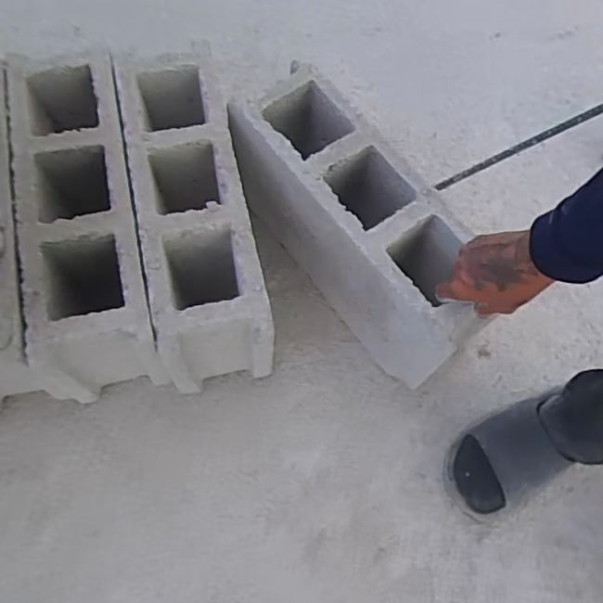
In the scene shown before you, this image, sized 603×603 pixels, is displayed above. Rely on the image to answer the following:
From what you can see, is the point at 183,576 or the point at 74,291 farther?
the point at 183,576

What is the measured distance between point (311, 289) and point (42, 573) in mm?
477

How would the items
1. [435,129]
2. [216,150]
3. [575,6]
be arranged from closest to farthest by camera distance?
[216,150] → [435,129] → [575,6]

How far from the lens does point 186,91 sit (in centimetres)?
72.3

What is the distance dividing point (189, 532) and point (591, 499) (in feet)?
1.683

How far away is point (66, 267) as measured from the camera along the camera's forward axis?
22.32 inches

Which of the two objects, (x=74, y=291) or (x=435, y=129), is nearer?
(x=74, y=291)

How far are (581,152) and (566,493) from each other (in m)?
0.525

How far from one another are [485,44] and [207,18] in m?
0.490

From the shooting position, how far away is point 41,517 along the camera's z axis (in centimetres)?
65.5

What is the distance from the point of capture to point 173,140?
0.628 metres

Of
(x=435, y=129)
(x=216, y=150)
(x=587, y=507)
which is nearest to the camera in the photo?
(x=216, y=150)

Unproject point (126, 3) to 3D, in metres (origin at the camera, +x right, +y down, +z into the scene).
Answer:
(-0.301, -0.514, 0.941)

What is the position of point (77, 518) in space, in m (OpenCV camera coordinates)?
(-0.269, 0.260, 0.656)

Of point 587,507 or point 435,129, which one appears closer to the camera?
point 587,507

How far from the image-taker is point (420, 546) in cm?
67.3

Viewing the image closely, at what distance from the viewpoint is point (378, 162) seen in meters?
0.650

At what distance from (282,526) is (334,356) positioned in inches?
8.89

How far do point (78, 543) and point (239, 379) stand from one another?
26.8 cm

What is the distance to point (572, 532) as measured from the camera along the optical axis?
0.688m

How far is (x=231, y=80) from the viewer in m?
0.891

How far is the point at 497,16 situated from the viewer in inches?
38.54

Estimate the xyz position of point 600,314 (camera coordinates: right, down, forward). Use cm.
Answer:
(43.5, 2.0, 79.5)
